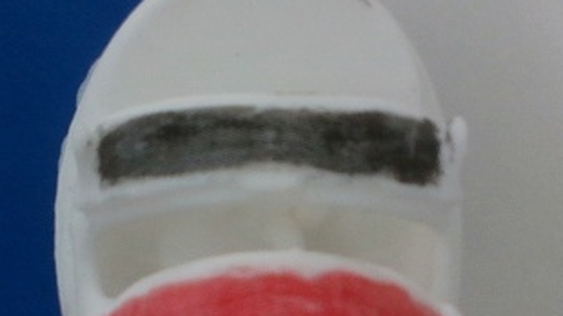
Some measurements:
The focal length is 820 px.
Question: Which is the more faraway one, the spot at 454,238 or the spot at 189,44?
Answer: spot at 454,238

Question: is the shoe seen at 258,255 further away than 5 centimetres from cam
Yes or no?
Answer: Yes.

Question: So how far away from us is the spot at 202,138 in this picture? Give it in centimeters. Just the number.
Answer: 9.1

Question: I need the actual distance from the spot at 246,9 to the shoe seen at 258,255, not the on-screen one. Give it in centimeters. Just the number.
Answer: 3.1

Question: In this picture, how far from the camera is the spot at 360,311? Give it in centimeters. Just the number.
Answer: 8.8

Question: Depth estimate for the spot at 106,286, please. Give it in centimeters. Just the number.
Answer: 9.2

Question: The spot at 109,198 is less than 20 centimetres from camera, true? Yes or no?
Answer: Yes.

